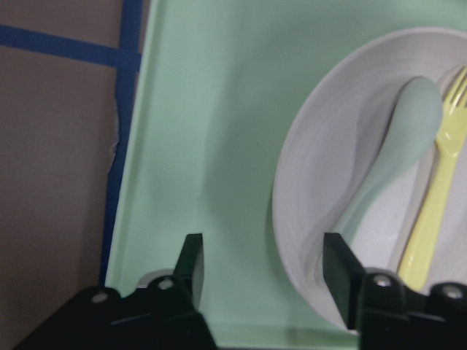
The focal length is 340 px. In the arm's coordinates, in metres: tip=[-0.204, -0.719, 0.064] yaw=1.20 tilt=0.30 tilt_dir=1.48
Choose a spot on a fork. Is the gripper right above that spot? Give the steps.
Fork: pixel (416, 262)
Spot straight below the gripper: (234, 225)
Offset right in the picture ≈ 0.132 m
Offset up in the picture ≈ -0.037 m
Picture right, in the arm's axes = (cos(yaw), sin(yaw)) = (cos(1.20), sin(1.20)) = (0.362, 0.932)
Picture up, in the arm's axes = (-sin(yaw), cos(yaw)) = (-0.932, 0.362)
Move = offset right × picture right + offset up × picture up = 0.132 × (0.362, 0.932) + (-0.037) × (-0.932, 0.362) = (0.082, 0.110) m
Target = tip + move = (-0.204, -0.719) + (0.082, 0.110) = (-0.122, -0.609) m
Distance to move = √(0.082² + 0.110²) = 0.137 m
Lined up (within 0.02 m)? 0.137 ≥ 0.02, so no
